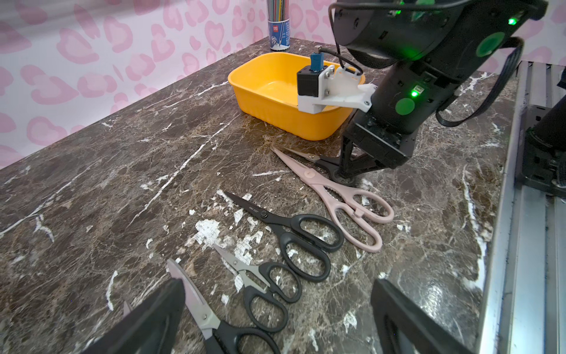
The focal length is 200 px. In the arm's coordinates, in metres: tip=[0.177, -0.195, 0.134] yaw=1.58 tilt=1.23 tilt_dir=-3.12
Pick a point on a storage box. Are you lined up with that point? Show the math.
Storage box: pixel (266, 100)
Going straight down, the gripper lands at: (283, 330)
Offset right in the picture ≈ -0.021 m
Offset up in the picture ≈ 0.293 m
Picture right, in the arm's axes = (cos(yaw), sin(yaw)) = (cos(1.58), sin(1.58)) = (-0.009, 1.000)
Picture up, in the arm's axes = (-sin(yaw), cos(yaw)) = (-1.000, -0.009)
Move = offset right × picture right + offset up × picture up = -0.021 × (-0.009, 1.000) + 0.293 × (-1.000, -0.009) = (-0.293, -0.024) m
Goal = tip + move = (0.177, -0.195) + (-0.293, -0.024) = (-0.116, -0.219) m
Length of the move = √((-0.293)² + (-0.024)²) = 0.294 m
Lined up (within 0.02 m)? 0.294 ≥ 0.02, so no
